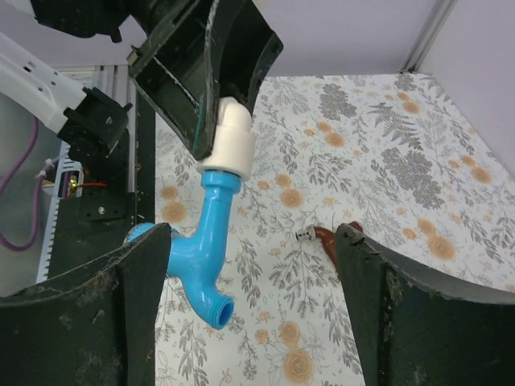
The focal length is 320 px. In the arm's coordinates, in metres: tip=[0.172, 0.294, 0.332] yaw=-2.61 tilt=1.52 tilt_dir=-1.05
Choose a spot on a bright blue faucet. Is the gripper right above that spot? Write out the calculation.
Bright blue faucet: pixel (197, 256)
Spot straight below the gripper: (224, 353)
Gap right in the image ≈ -0.027 m
Gap up in the image ≈ 0.009 m
Image right, in the arm's axes = (cos(yaw), sin(yaw)) = (cos(-2.61), sin(-2.61)) = (-0.862, -0.507)
Image up, in the arm's axes = (-sin(yaw), cos(yaw)) = (0.507, -0.862)
Move = gap right * image right + gap up * image up = -0.027 * (-0.862, -0.507) + 0.009 * (0.507, -0.862) = (0.028, 0.006) m
Target = tip + move = (0.172, 0.294) + (0.028, 0.006) = (0.200, 0.300) m
Distance to move = sqrt(0.028^2 + 0.006^2) = 0.029 m
Lined up (within 0.02 m)? 0.029 >= 0.02, so no
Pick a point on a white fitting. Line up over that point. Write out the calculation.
White fitting: pixel (231, 156)
Spot straight below the gripper: (224, 353)
Gap right in the image ≈ -0.010 m (measured parallel to the ground, though from here the point appears right of the landing spot)
Gap up in the image ≈ 0.065 m
Image right, in the arm's axes = (cos(yaw), sin(yaw)) = (cos(-2.61), sin(-2.61)) = (-0.862, -0.507)
Image up, in the arm's axes = (-sin(yaw), cos(yaw)) = (0.507, -0.862)
Move = gap right * image right + gap up * image up = -0.010 * (-0.862, -0.507) + 0.065 * (0.507, -0.862) = (0.042, -0.051) m
Target = tip + move = (0.172, 0.294) + (0.042, -0.051) = (0.214, 0.243) m
Distance to move = sqrt(0.042^2 + (-0.051)^2) = 0.066 m
Already lined up (within 0.02 m)? 0.066 >= 0.02, so no
